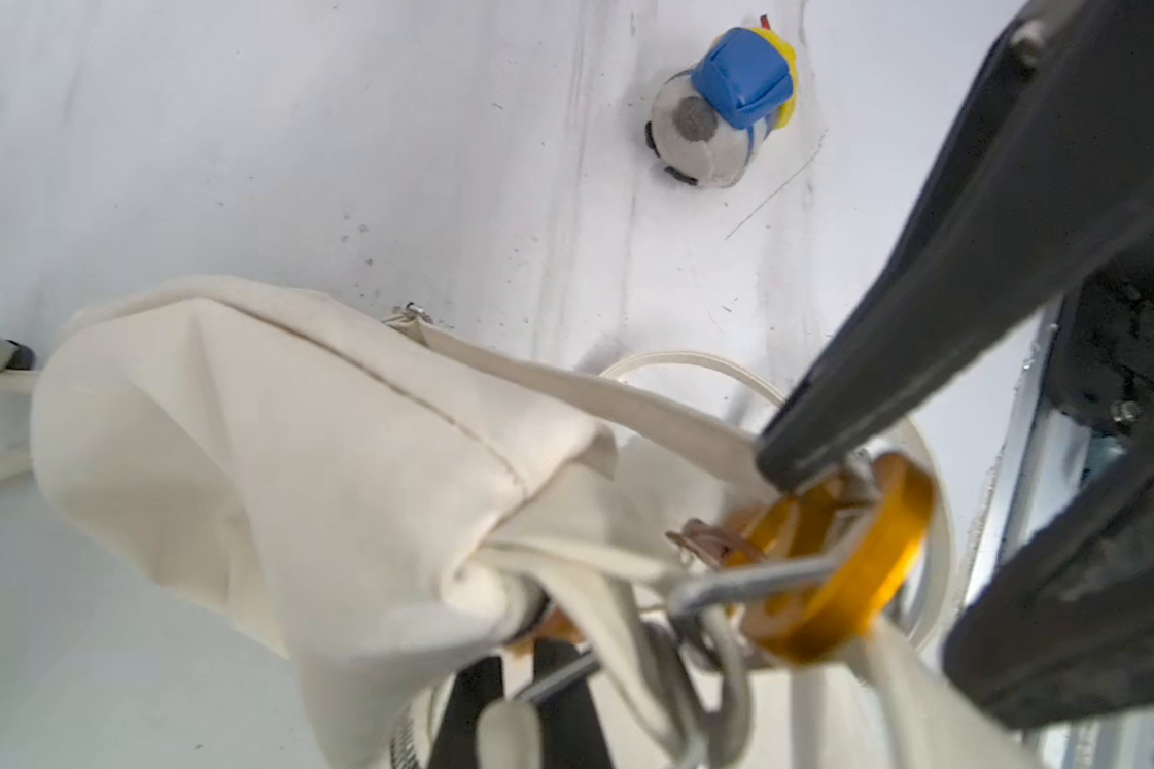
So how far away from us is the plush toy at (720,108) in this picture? 34.1 centimetres
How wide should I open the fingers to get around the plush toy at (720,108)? 5.0 centimetres
